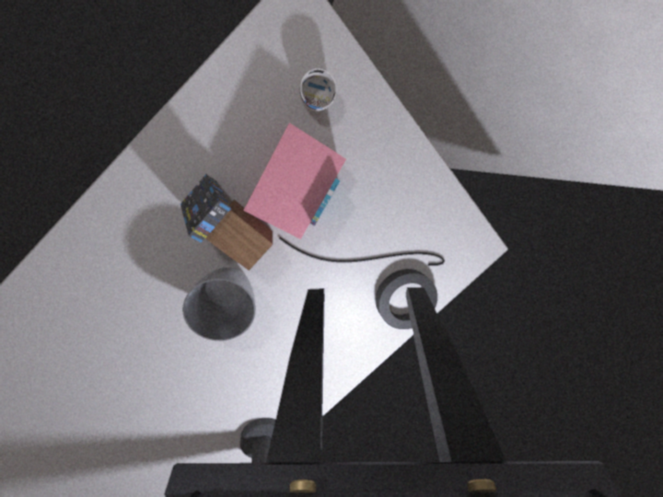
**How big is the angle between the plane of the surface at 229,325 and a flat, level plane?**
81 deg

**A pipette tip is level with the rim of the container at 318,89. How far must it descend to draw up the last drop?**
39 millimetres

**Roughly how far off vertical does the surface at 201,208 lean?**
26 deg

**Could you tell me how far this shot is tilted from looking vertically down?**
20 deg

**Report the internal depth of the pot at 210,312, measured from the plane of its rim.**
78 millimetres

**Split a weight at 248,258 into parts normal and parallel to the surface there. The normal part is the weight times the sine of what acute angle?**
90 deg

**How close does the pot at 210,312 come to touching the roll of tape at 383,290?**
218 millimetres

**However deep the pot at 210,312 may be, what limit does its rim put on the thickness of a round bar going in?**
96 millimetres

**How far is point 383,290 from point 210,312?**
295 millimetres

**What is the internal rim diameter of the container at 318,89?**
47 millimetres

